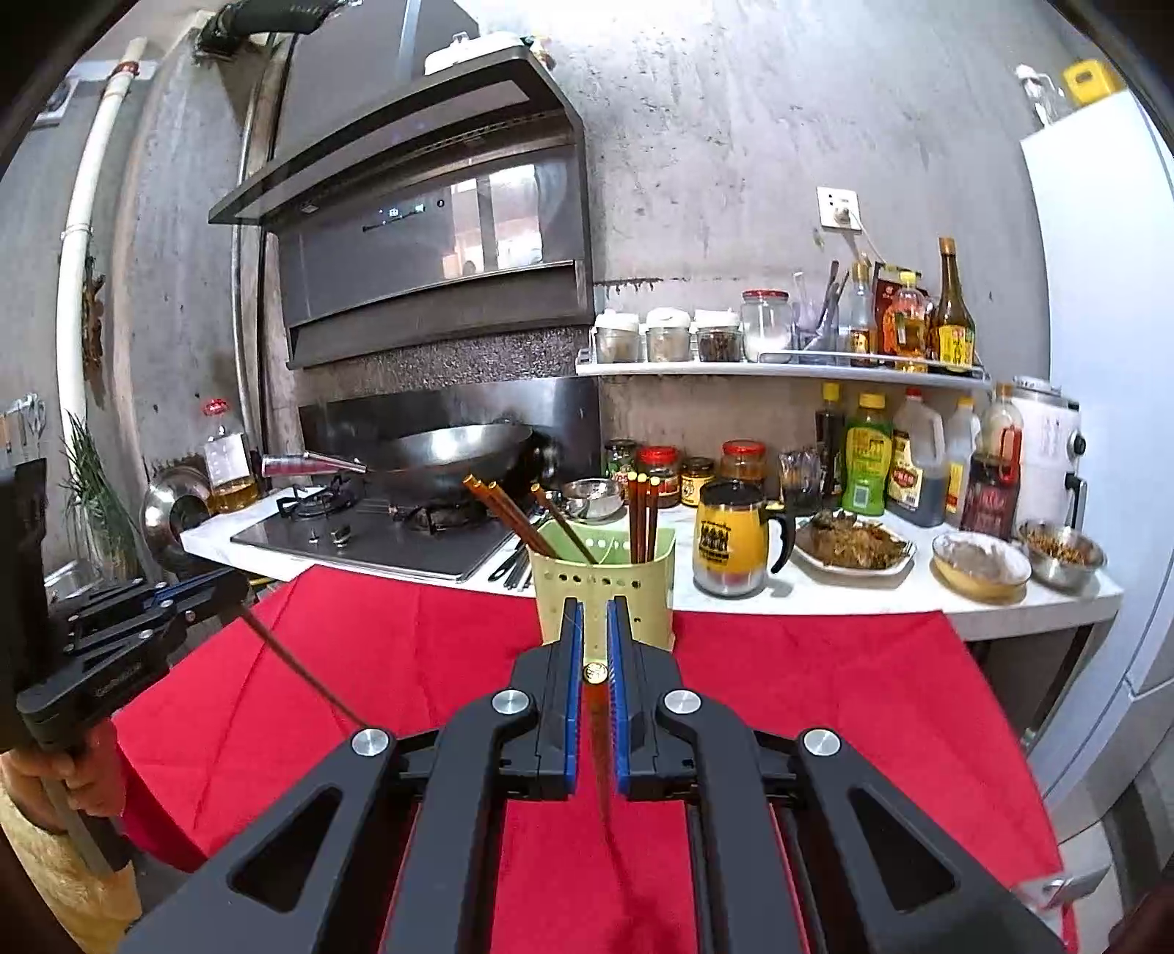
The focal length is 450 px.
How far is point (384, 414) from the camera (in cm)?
107.1
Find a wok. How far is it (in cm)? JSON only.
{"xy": [438, 465], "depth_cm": 69.4}
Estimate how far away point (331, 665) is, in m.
0.451
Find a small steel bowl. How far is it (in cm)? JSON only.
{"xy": [596, 498], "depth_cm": 84.2}
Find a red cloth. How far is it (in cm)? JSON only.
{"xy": [368, 647], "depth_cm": 48.7}
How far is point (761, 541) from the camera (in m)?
0.541
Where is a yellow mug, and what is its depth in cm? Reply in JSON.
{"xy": [731, 541], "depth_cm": 53.5}
